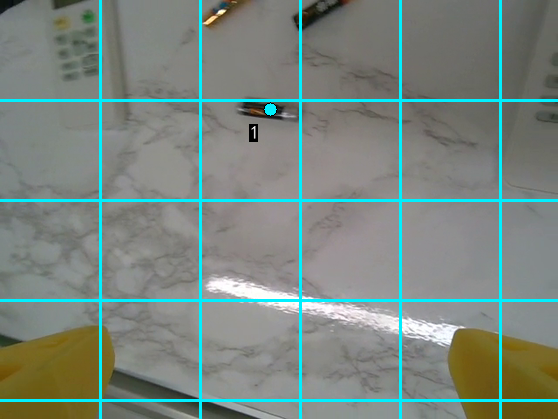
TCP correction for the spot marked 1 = 1 centimeter to the left, then 4 centimeters up
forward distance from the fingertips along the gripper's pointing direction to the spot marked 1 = 16 centimeters
